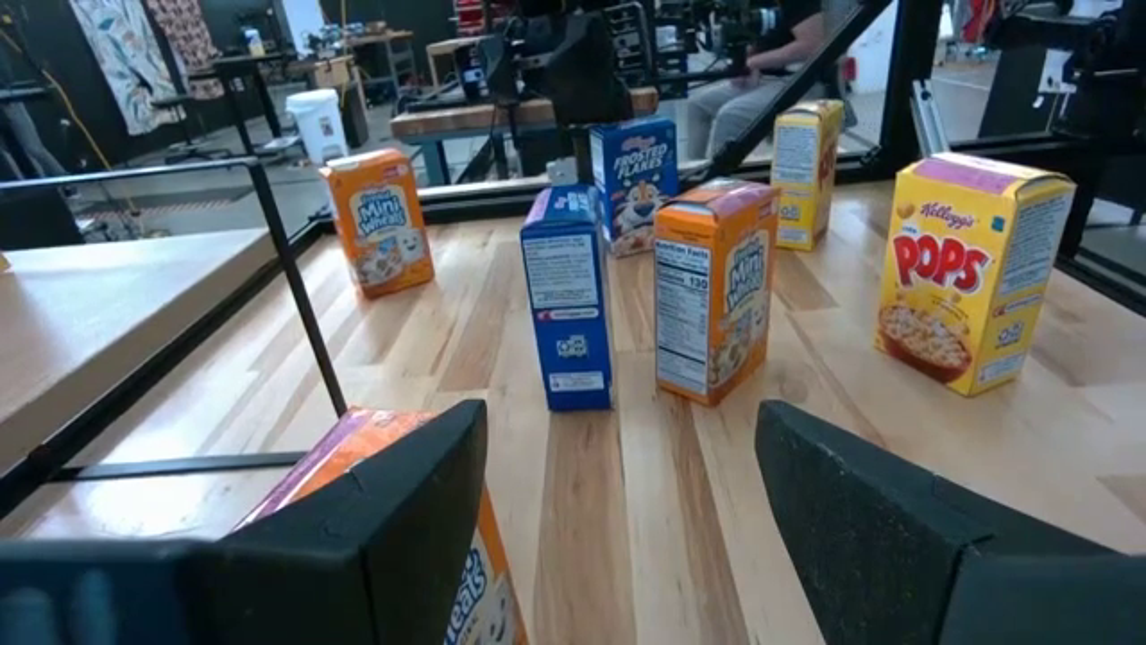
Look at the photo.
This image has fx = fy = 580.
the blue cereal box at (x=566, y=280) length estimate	13.9 cm.
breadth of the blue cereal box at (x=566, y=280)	4.3 cm.
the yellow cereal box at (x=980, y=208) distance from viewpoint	30.2 cm.
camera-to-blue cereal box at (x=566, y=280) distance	32.5 cm.
